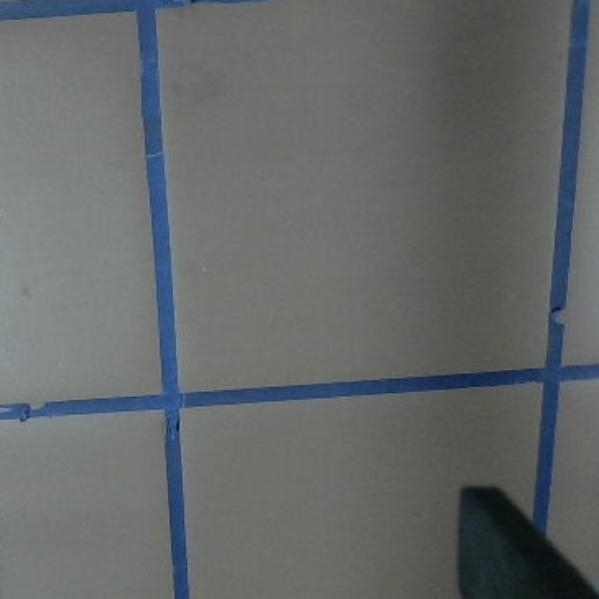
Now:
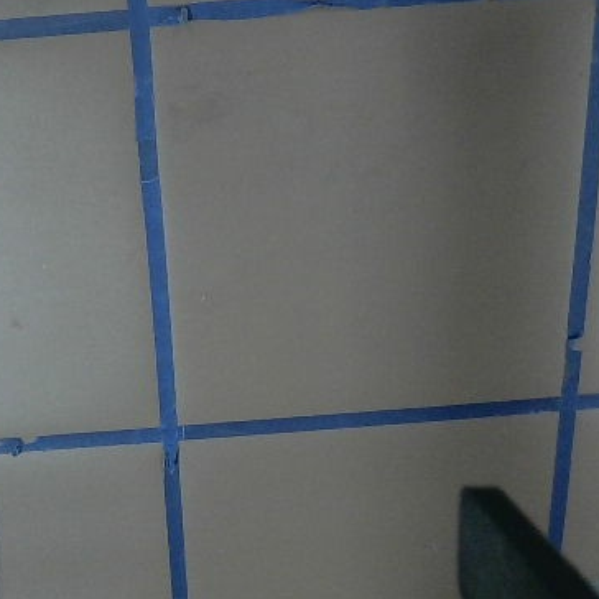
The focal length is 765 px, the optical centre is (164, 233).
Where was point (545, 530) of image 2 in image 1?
[532, 501]
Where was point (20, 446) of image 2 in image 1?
[28, 412]
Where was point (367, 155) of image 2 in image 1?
[359, 132]
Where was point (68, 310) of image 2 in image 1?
[75, 279]
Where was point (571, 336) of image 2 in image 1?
[554, 309]
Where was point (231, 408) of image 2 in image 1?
[229, 377]
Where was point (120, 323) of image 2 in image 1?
[124, 292]
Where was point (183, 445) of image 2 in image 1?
[184, 412]
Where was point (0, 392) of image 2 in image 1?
[9, 358]
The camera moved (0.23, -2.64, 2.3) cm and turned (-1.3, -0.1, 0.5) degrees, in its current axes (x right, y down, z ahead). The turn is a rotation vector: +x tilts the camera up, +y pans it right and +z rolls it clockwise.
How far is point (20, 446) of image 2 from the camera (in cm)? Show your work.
Match in image 1: (28, 412)
Lens distortion: small
With the camera's turn undone = (28, 412) rotated by (1.3, 0.1, -0.5) degrees = (32, 395)
Parallax in y = 395 − 446 = -51 px
Pixels from centre = 395 − 233 = 162 px
Depth = (focal length × move down − pixels from centre × move ahead) / parallax = (765 × (-2.64) − 162 × 2.3) / (-51) = (-2019.6 − 372.6) / (-51) = -2392.2 / (-51) = 46.9 cm
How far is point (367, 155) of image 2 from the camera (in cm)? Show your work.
Match in image 1: (359, 132)
Lens distortion: small
With the camera's turn undone = (359, 132) rotated by (1.3, 0.1, -0.5) degrees = (360, 113)
Parallax in y = 113 − 155 = -42 px
Pixels from centre = 113 − 233 = -120 px
Depth = (focal length × move down − pixels from centre × move ahead) / parallax = (765 × (-2.64) − (-120) × 2.3) / (-42) = (-2019.6 − (-276)) / (-42) = -1743.6 / (-42) = 41.5 cm
